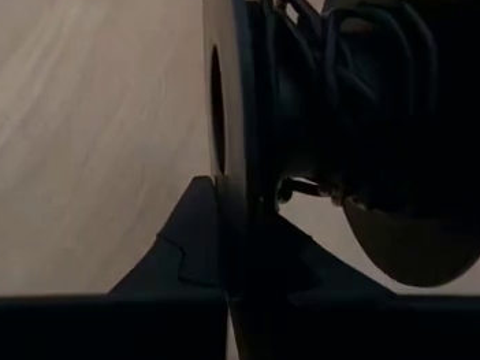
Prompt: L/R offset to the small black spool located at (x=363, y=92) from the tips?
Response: Estimate: 0.021 m right.

